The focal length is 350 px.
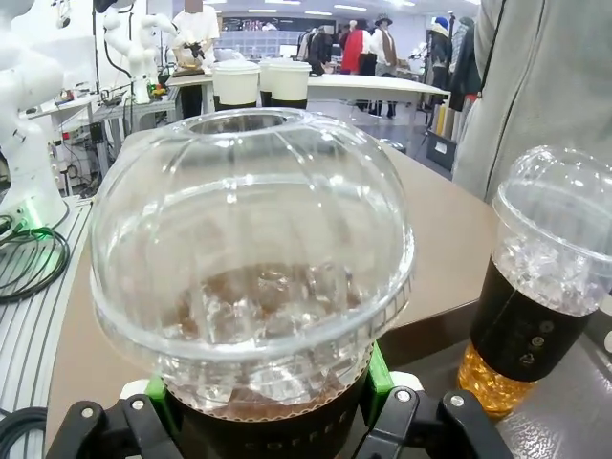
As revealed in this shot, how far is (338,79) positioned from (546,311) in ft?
7.219

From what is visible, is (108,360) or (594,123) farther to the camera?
(594,123)

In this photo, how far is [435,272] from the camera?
0.354 m

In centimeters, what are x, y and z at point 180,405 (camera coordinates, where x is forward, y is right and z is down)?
(10.2, -4.3, 5.6)

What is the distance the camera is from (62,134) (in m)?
2.093

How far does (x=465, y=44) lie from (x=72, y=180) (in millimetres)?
3399

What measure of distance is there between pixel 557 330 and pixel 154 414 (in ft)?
0.595

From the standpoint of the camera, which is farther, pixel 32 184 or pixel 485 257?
pixel 32 184

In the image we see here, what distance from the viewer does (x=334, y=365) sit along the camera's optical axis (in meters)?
0.094

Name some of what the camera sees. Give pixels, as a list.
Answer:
- clear dome-lidded iced cup [251, 288]

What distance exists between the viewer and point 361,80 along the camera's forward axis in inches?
84.28

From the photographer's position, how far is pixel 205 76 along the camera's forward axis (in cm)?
218.6

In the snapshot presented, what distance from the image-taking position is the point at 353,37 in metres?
5.188

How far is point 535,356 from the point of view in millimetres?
153

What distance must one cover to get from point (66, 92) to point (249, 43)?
4.629 meters

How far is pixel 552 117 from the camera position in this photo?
1.376 ft

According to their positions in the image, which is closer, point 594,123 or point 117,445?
point 117,445

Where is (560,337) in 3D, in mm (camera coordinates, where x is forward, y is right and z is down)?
(141, 133, 51)
